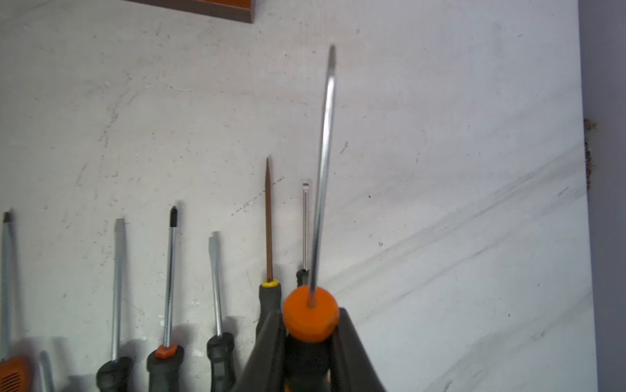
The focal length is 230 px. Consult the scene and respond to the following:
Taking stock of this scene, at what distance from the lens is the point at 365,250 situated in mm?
217

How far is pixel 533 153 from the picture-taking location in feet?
0.825

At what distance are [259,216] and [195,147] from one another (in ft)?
0.255

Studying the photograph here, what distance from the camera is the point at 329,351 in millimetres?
81

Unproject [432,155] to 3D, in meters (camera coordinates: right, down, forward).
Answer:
(0.117, -0.037, 0.232)

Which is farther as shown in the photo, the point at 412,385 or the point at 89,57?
the point at 412,385

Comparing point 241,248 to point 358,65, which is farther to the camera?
point 358,65

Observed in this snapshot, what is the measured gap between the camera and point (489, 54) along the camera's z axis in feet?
0.810

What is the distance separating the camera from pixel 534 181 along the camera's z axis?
250mm

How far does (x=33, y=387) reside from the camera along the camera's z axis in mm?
169

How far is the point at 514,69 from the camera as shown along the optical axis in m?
0.251

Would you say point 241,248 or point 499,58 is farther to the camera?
point 499,58

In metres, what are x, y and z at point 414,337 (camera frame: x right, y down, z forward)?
(0.095, 0.124, 0.222)

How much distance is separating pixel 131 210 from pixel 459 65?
0.334m

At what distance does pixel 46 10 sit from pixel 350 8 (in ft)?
0.852

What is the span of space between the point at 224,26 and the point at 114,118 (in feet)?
0.392

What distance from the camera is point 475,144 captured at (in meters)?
0.240

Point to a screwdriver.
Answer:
(323,160)
